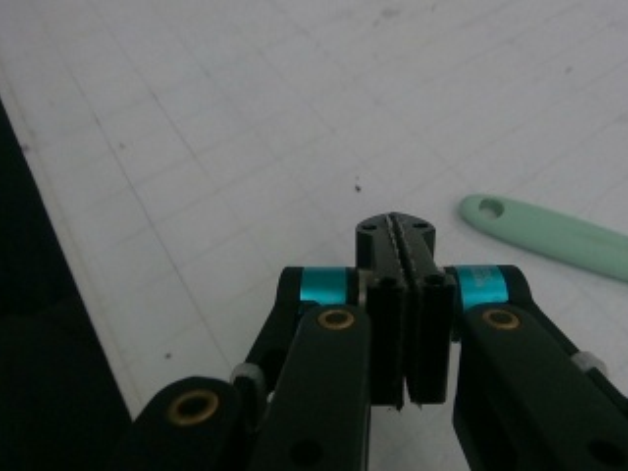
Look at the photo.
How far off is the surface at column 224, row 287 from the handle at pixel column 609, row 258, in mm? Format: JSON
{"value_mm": 116}

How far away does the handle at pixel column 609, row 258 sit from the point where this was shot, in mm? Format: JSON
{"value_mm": 120}

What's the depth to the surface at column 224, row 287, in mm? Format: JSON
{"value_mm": 130}

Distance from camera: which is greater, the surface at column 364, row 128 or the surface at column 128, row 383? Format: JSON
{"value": "surface at column 364, row 128"}

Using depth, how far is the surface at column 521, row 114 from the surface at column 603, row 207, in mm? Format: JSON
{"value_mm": 47}

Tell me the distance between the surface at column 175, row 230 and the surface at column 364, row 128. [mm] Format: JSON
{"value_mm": 76}

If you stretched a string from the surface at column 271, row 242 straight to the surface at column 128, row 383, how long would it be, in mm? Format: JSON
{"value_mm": 56}

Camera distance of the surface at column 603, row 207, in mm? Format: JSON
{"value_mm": 133}

